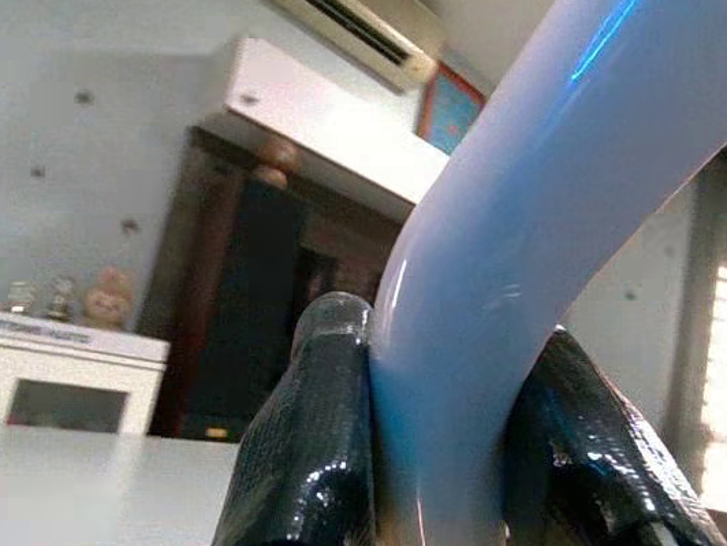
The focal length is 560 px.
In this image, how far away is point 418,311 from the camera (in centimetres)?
6.6

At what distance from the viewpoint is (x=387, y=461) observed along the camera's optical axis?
2.88 inches

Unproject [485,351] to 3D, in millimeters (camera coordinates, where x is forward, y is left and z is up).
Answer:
(65, -14, -9)

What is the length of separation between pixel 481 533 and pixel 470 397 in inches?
0.86

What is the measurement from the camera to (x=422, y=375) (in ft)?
0.221

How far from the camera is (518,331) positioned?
64 millimetres

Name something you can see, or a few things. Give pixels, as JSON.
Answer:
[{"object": "pale dustpan handle", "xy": [532, 210]}]

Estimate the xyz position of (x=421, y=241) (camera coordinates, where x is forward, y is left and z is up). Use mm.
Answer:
(68, -7, 4)

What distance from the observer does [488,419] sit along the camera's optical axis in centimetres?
6.8

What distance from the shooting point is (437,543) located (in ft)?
0.243

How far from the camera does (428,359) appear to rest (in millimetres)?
66

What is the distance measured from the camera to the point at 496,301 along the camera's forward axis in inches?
2.47
